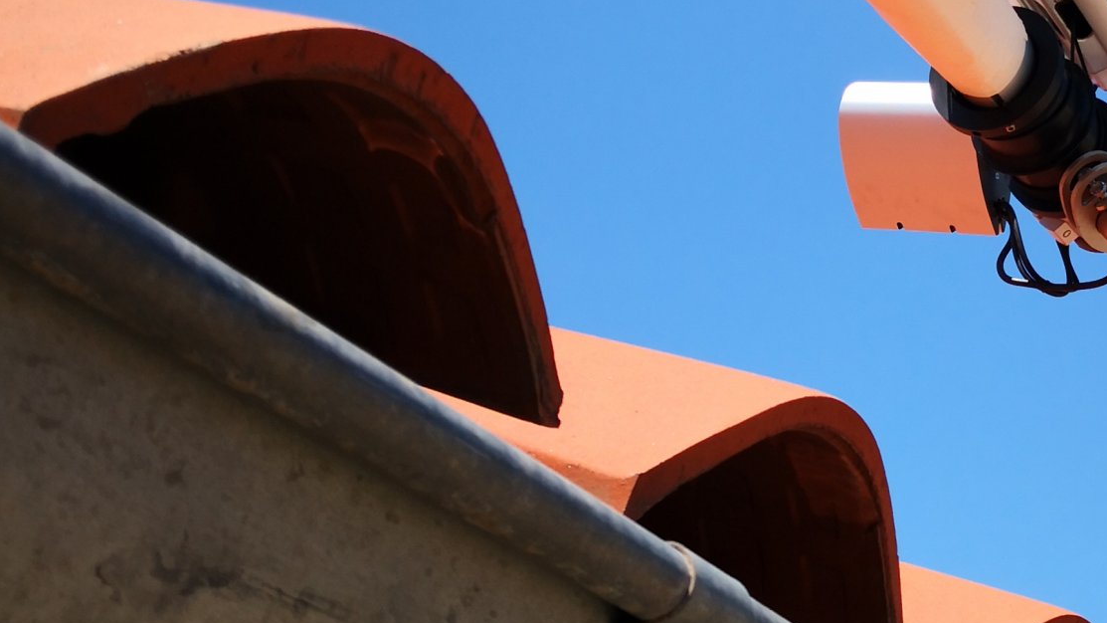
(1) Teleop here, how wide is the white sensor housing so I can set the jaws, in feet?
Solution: 0.3
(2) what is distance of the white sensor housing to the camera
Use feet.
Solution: 6.0
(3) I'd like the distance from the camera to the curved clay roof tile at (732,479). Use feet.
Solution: 3.6
